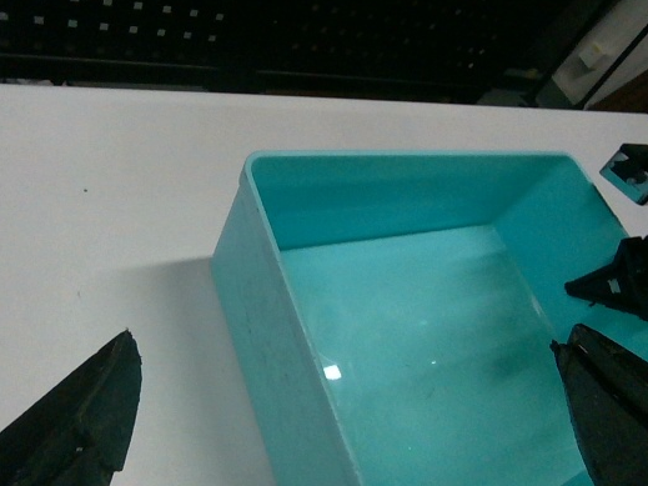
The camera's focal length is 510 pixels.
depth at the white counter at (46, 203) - 32.0 cm
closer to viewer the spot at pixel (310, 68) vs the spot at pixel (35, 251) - The spot at pixel (35, 251)
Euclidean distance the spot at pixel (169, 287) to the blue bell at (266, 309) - Not in view
